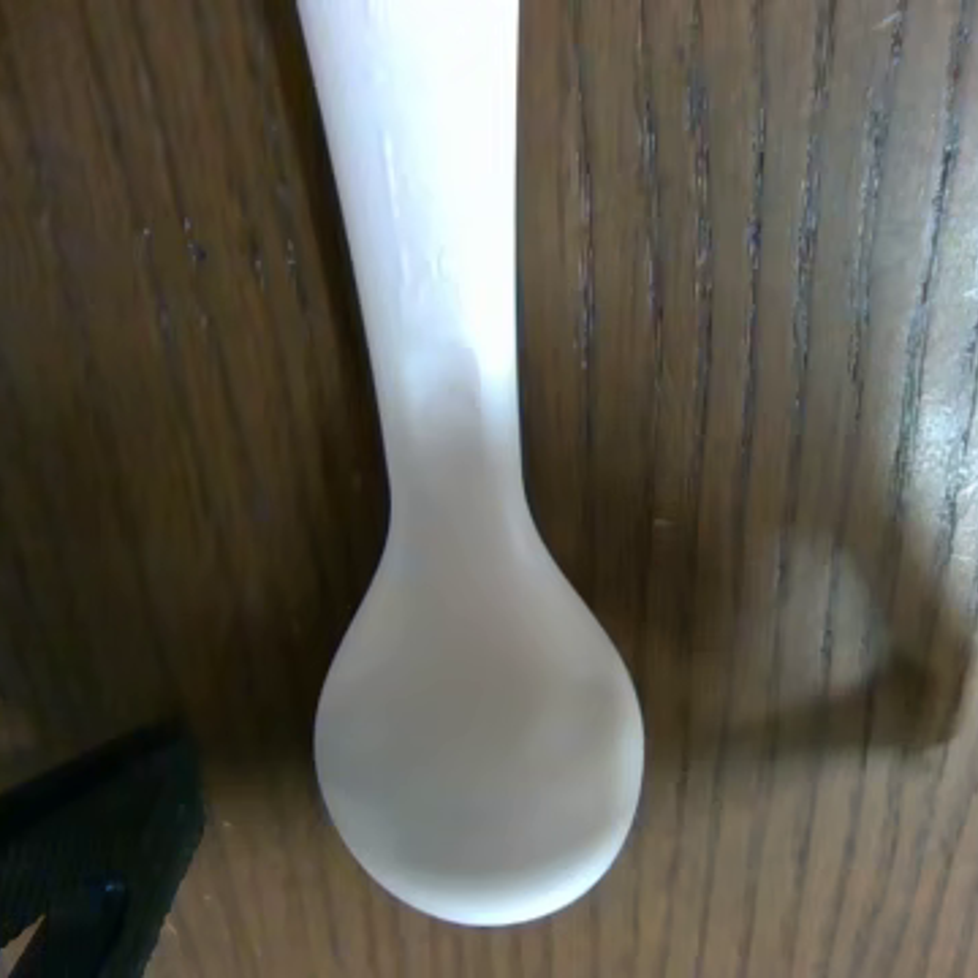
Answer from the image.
(1) What is the current distance between the fingertips and the white spoon at pixel <476, 715>?
Solution: The gap is 0.7 inches.
